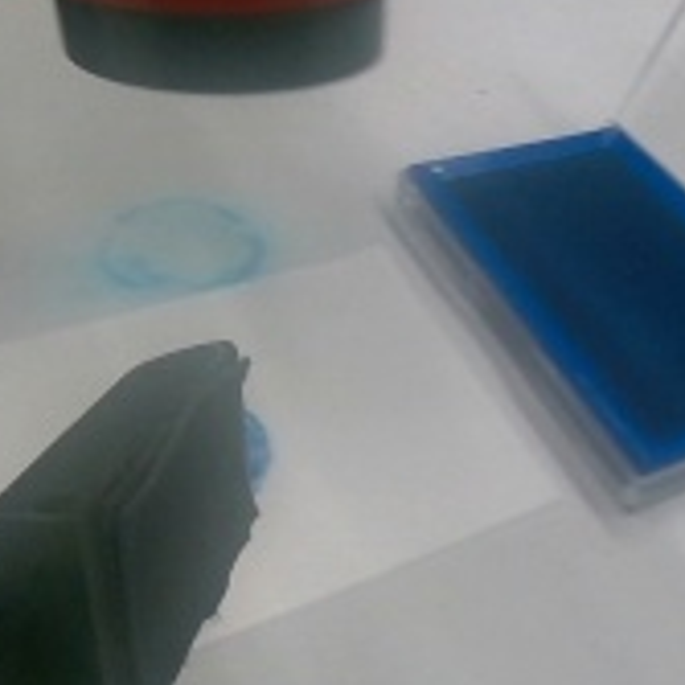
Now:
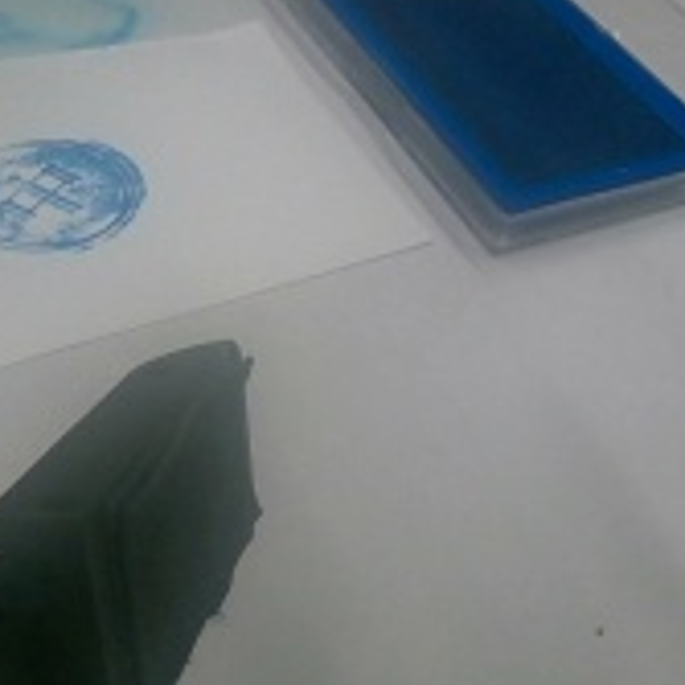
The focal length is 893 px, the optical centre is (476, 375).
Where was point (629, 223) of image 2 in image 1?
out of view
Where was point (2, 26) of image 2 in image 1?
[138, 272]
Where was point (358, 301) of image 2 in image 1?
[484, 578]
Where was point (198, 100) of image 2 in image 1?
[323, 341]
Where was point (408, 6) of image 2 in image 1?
[531, 223]
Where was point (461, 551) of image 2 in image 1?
out of view
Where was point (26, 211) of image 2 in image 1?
hidden
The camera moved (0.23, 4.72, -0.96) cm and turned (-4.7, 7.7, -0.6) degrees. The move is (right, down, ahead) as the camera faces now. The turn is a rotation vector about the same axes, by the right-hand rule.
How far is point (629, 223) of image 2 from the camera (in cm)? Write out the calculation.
Match in image 1: out of view, so can't triangulate
Depth ~ 25.9 cm
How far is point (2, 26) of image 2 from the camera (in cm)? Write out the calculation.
Match in image 1: (138, 272)
Lens distortion: small
Corrected for the turn = (138, 272) rotated by (4.7, -7.7, 0.6) degrees = (-12, 183)
Disparity in y = 183 - 26 = 157 px
Pixels from centre = 183 - 375 = -192 px
Depth = (focal length * move down - pixels from centre * move ahead) / disparity = (893 * 4.72 - (-192) * (-0.96)) / 157 = (4214.96 - 184.32) / 157 = 4030.64 / 157 = 25.7 cm
